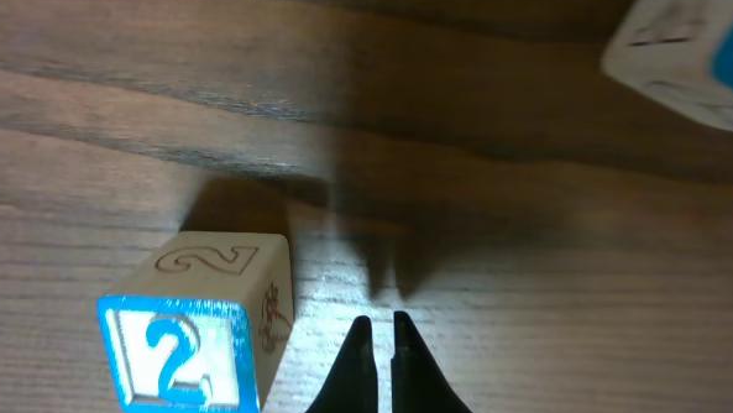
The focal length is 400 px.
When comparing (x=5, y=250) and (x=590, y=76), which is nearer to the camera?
(x=590, y=76)

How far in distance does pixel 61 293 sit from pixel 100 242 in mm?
22

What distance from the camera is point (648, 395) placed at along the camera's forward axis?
0.111 metres

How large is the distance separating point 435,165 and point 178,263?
61 millimetres

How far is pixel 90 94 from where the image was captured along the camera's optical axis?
0.304ft

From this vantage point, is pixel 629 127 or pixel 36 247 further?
pixel 36 247

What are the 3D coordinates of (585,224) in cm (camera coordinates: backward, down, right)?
(-9.6, 0.4, 5.3)

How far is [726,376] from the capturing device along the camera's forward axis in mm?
108

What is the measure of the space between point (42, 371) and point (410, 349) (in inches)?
4.71

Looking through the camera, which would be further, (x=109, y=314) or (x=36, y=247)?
(x=36, y=247)

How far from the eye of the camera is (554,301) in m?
0.103

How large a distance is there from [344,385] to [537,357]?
7.0 cm

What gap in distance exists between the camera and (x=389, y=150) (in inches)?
3.65

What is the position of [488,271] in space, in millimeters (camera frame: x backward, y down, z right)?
(-102, 16, 31)

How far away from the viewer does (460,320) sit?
0.351 ft

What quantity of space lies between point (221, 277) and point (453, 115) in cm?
6.0

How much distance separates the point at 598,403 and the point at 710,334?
35 millimetres

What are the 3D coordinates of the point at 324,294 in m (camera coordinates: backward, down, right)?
(-0.107, 0.023, -0.011)

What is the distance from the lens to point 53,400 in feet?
0.414

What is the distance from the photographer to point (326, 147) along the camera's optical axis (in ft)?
0.307

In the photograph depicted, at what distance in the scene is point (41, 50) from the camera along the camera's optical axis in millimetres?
90
